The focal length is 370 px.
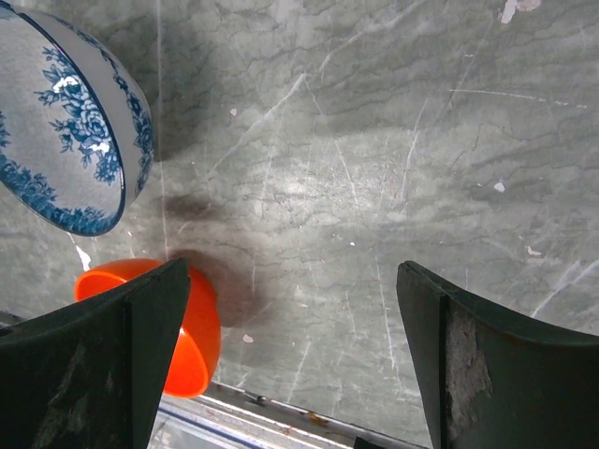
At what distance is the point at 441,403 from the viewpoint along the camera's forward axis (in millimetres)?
104

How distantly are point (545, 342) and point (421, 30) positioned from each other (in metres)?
0.124

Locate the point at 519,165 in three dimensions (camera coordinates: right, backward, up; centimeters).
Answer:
(8.8, -15.1, 2.3)

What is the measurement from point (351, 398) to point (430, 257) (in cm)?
14.9

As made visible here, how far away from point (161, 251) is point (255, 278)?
8.5 centimetres

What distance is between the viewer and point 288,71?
0.172 metres

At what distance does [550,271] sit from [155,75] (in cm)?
22.5

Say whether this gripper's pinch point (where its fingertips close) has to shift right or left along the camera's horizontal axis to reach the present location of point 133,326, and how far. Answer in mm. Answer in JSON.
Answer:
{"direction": "left", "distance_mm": 43}

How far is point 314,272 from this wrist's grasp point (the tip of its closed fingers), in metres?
0.081

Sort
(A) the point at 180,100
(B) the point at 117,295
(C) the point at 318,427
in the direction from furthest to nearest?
(C) the point at 318,427 → (A) the point at 180,100 → (B) the point at 117,295

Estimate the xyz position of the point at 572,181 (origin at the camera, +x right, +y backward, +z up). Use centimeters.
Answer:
(10.7, -14.6, 1.6)

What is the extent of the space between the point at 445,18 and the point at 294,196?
0.110m

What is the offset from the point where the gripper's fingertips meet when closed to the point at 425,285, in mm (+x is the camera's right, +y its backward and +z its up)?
(41, 33, -4)

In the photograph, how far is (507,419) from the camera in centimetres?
7.2

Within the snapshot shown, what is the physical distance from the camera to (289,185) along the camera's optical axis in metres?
0.204

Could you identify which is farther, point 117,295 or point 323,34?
point 323,34

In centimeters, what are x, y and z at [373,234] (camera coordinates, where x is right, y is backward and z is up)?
(3.6, -19.7, -0.7)

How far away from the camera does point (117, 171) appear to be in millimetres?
230

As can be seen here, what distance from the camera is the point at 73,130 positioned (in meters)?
0.231

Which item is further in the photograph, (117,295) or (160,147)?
(160,147)

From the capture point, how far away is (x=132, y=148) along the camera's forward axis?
172 mm

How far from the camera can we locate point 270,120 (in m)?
0.188

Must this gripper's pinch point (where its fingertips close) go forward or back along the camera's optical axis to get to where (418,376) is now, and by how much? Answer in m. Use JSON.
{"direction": "back", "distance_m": 0.027}

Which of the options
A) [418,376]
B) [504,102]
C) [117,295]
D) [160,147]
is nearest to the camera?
[117,295]

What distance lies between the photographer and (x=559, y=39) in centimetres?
12.6

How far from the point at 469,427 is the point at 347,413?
0.227m

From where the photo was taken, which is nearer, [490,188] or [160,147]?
[490,188]
